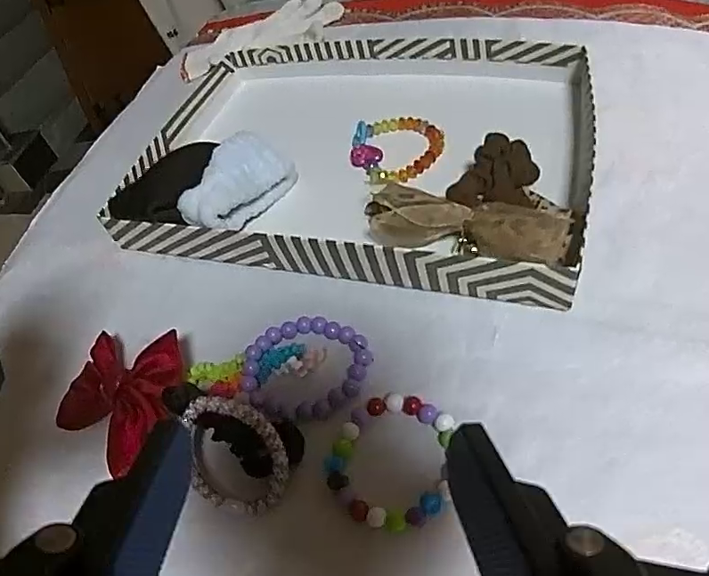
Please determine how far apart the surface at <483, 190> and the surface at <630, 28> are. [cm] 29.9 cm.
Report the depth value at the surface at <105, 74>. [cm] 111.3 cm.
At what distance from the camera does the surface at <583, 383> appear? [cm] 25.5 cm.
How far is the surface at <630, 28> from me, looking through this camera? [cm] 44.3 cm.
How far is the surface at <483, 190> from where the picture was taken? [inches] 12.8 in.
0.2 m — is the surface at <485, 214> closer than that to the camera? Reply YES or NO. NO.
